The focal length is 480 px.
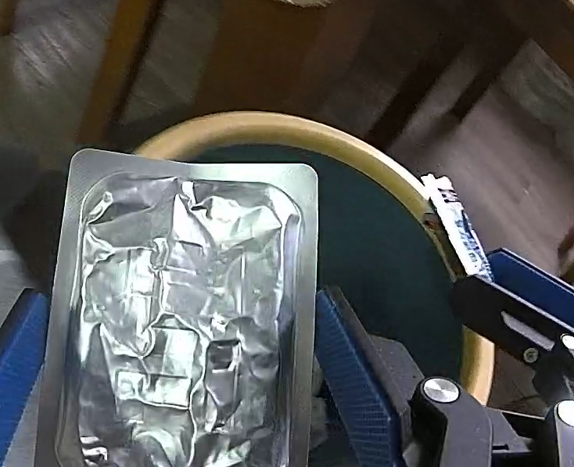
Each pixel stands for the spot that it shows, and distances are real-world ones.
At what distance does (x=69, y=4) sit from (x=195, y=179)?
79.3 centimetres

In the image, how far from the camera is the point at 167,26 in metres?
0.781

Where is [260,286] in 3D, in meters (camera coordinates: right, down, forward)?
(-0.006, 0.013, 0.119)

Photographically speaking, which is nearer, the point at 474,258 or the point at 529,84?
the point at 474,258

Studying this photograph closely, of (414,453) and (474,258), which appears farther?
(474,258)

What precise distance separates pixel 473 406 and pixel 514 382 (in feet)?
2.265

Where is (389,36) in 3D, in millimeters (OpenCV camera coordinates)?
(262, -459, 1075)

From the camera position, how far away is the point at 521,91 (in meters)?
1.161

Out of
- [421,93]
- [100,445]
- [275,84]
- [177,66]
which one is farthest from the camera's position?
[177,66]

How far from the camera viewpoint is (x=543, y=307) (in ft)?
0.575

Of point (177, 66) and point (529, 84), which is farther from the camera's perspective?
point (529, 84)

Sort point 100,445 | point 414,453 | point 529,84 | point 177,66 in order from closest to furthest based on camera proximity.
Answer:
1. point 414,453
2. point 100,445
3. point 177,66
4. point 529,84

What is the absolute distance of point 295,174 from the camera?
0.442 feet

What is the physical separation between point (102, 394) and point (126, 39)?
0.435 metres

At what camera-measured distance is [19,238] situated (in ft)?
1.553

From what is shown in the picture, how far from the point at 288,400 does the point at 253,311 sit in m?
0.024

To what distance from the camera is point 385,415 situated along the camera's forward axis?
0.081 m

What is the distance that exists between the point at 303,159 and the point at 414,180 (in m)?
0.084

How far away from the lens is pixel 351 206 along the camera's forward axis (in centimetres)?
36.9

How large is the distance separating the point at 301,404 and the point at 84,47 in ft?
2.395

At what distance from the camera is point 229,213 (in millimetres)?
125

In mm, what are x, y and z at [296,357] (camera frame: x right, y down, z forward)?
(3, 30, 116)

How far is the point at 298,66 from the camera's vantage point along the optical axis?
1.243 feet
